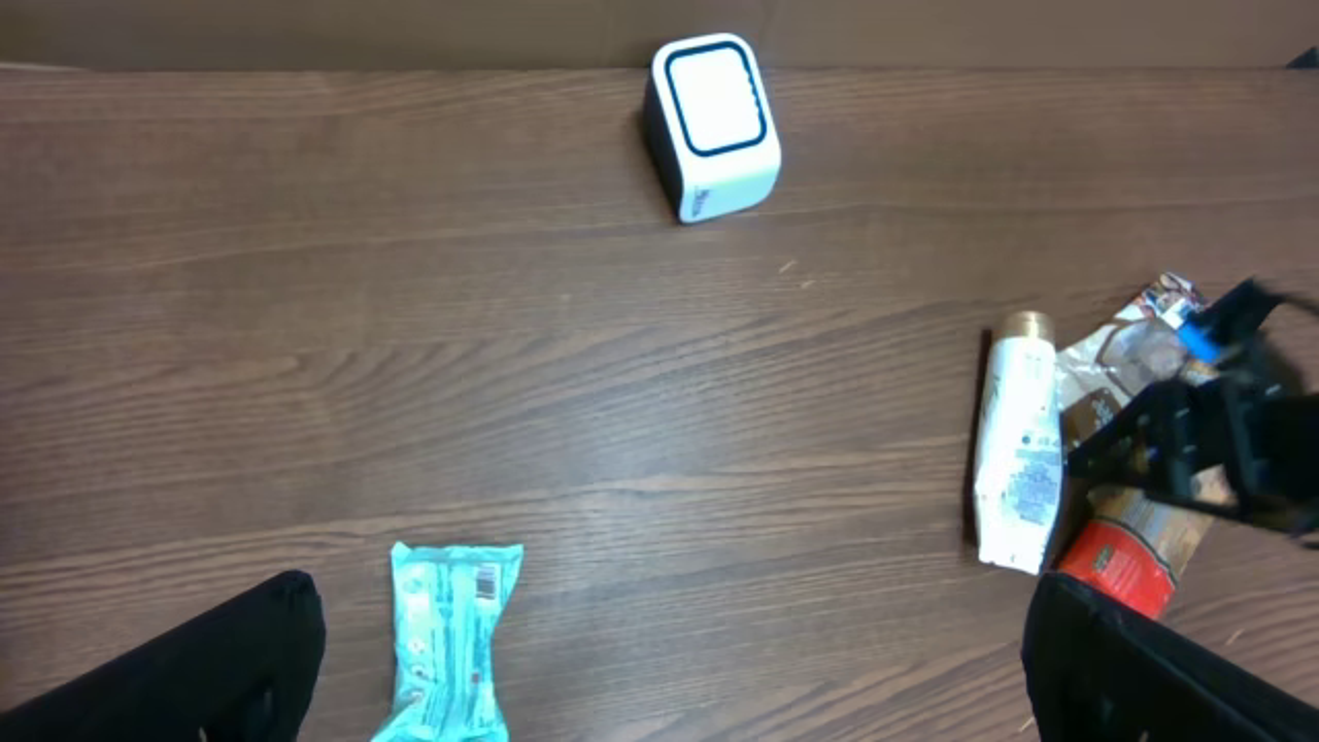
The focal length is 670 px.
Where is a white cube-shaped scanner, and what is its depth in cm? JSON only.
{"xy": [707, 122], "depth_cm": 52.6}
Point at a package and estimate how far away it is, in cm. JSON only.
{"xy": [456, 580], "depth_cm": 43.9}
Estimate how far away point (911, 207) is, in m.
0.63
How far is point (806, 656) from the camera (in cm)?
48.7
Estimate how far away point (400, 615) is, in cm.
43.0
